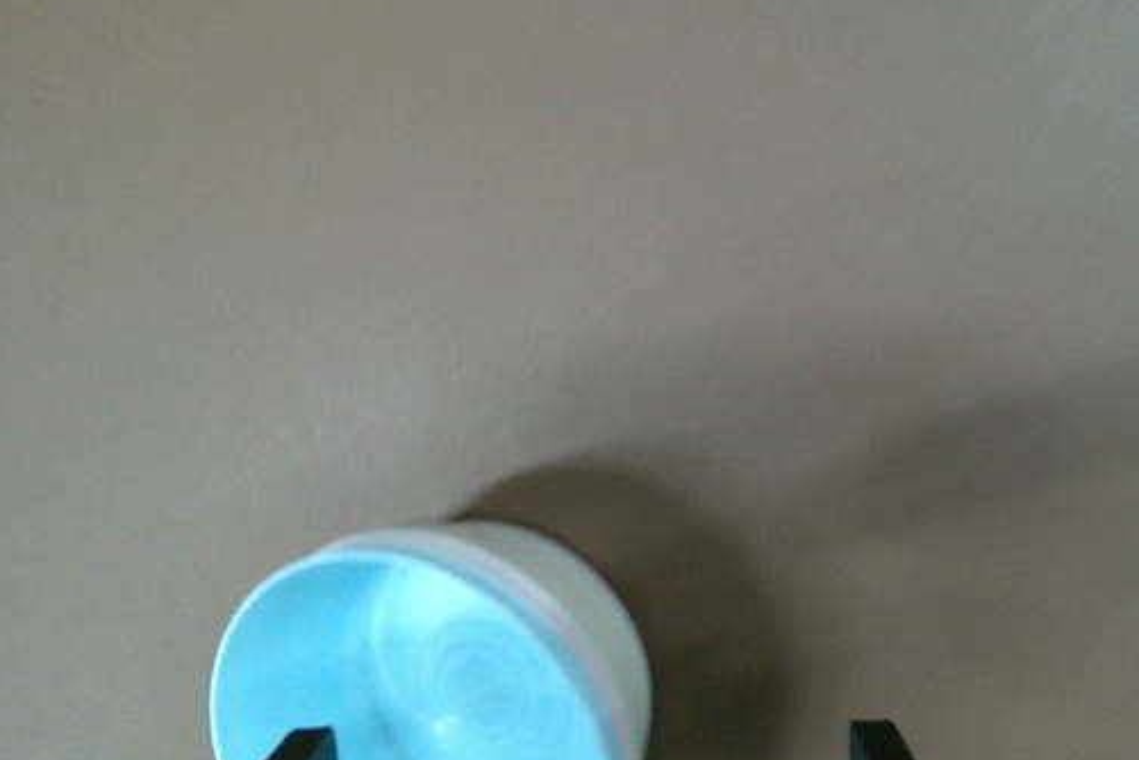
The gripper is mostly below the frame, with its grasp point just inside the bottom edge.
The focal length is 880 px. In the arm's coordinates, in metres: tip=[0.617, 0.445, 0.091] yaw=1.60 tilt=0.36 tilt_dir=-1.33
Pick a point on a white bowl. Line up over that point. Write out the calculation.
White bowl: at (608, 642)
Going straight down, the gripper lands at: (724, 574)
Gap right in the picture ≈ -0.023 m
Gap up in the picture ≈ -0.011 m
Picture right, in the arm's axes = (cos(yaw), sin(yaw)) = (cos(1.60), sin(1.60)) = (-0.029, 1.000)
Picture up, in the arm's axes = (-sin(yaw), cos(yaw)) = (-1.000, -0.029)
Move = gap right × picture right + gap up × picture up = -0.023 × (-0.029, 1.000) + (-0.011) × (-1.000, -0.029) = (0.012, -0.023) m
Target = tip + move = (0.617, 0.445) + (0.012, -0.023) = (0.629, 0.422) m
Length of the move = √(0.012² + (-0.023)²) = 0.026 m
Lined up before the move (within 0.02 m)? 0.026 ≥ 0.02, so no
